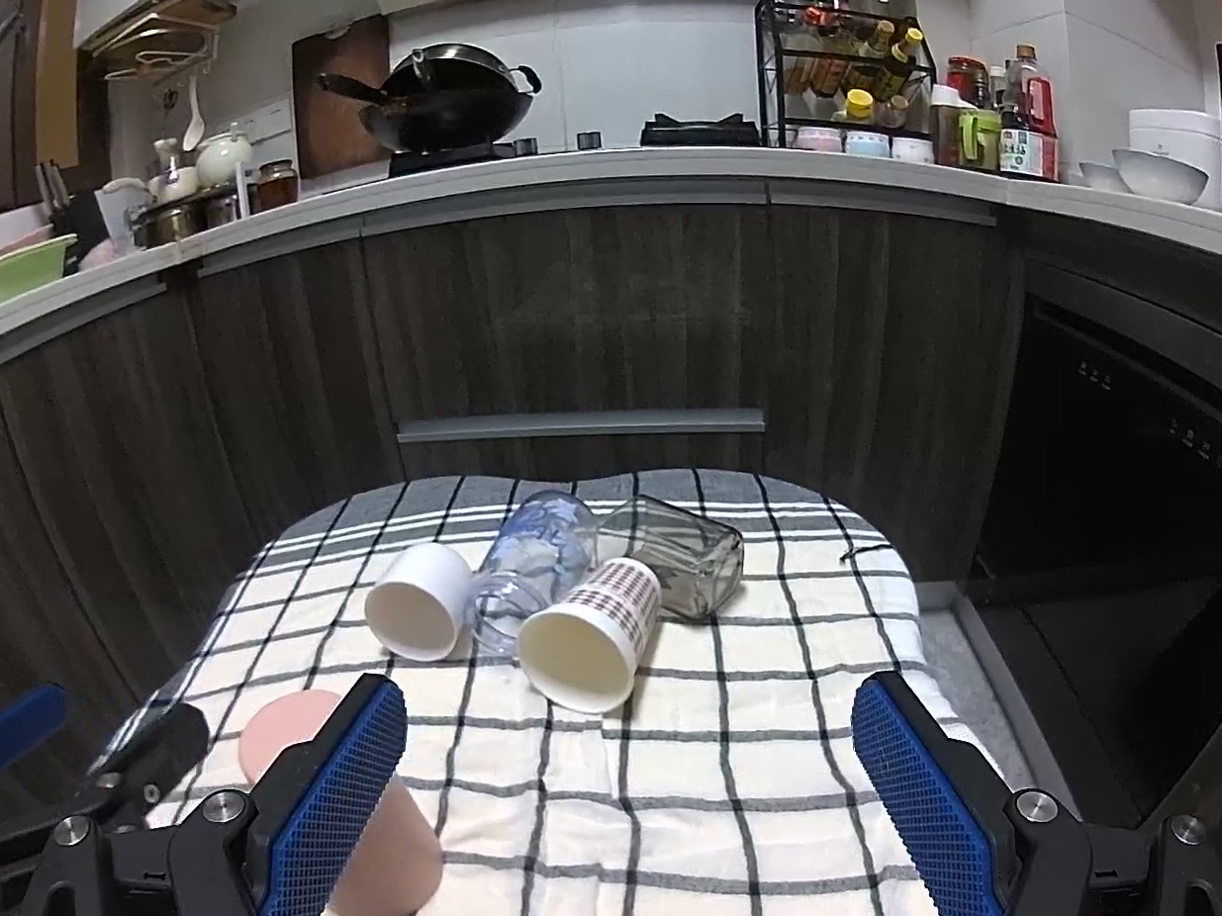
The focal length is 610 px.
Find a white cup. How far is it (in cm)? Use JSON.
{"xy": [578, 647], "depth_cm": 34.8}
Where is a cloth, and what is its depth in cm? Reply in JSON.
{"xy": [682, 911], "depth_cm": 24.3}
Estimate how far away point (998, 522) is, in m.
0.892
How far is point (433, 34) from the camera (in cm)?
104.0
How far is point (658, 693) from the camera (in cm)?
37.3
